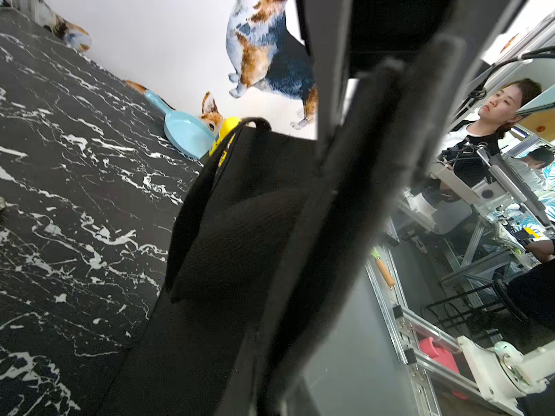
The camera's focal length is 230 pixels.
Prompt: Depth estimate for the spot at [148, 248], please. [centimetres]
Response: 39.2 centimetres

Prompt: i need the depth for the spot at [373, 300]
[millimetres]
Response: 678 millimetres

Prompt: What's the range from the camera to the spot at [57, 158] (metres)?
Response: 0.388 metres

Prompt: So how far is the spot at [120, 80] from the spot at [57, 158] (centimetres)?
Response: 33.4 centimetres

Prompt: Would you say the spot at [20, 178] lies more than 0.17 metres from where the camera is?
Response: yes

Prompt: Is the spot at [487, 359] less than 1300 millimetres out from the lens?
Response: yes

